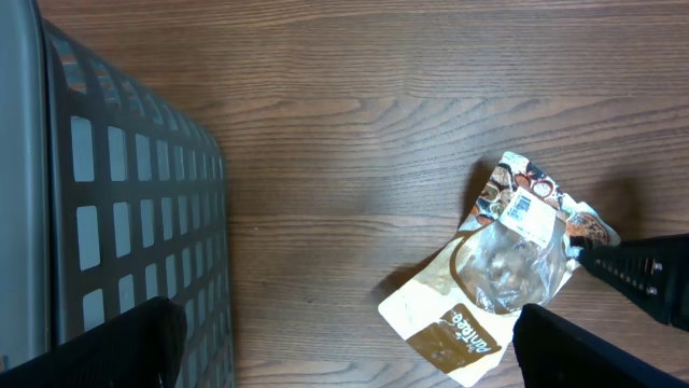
Could you estimate how far the snack bag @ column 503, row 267 is from the fingertips of the gripper in inches?
11.0 inches
